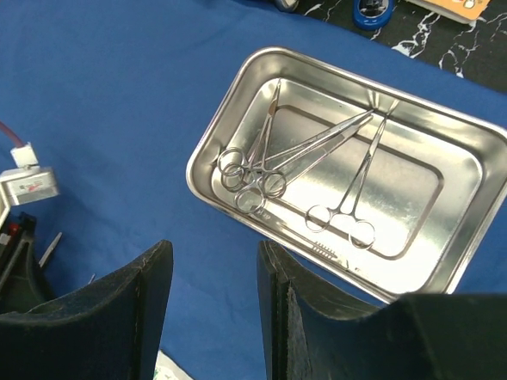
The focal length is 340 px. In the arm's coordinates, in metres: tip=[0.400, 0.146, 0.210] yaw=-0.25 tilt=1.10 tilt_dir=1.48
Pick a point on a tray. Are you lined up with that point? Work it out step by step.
Tray: at (435, 187)
Where the gripper would land, going straight down: (275, 261)
Offset right in the image ≈ 0.144 m
Offset up in the image ≈ 0.062 m
Image right, in the arm's axes = (cos(yaw), sin(yaw)) = (cos(-0.25), sin(-0.25)) = (0.969, -0.247)
Image up, in the arm's axes = (-sin(yaw), cos(yaw)) = (0.247, 0.969)
Move = offset right × image right + offset up × image up = 0.144 × (0.969, -0.247) + 0.062 × (0.247, 0.969) = (0.155, 0.025) m
Goal = tip + move = (0.400, 0.146) + (0.155, 0.025) = (0.555, 0.171) m
Distance to move = √(0.155² + 0.025²) = 0.157 m
Lined up (within 0.02 m)? 0.157 ≥ 0.02, so no
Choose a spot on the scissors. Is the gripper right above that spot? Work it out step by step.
Scissors: at (356, 185)
Where the gripper would land, going straight down: (275, 261)
Offset right in the image ≈ 0.078 m
Offset up in the image ≈ 0.069 m
Image right, in the arm's axes = (cos(yaw), sin(yaw)) = (cos(-0.25), sin(-0.25)) = (0.969, -0.247)
Image up, in the arm's axes = (-sin(yaw), cos(yaw)) = (0.247, 0.969)
Move = offset right × image right + offset up × image up = 0.078 × (0.969, -0.247) + 0.069 × (0.247, 0.969) = (0.093, 0.048) m
Goal = tip + move = (0.400, 0.146) + (0.093, 0.048) = (0.493, 0.194) m
Distance to move = √(0.093² + 0.048²) = 0.105 m
Lined up (within 0.02 m)? 0.105 ≥ 0.02, so no
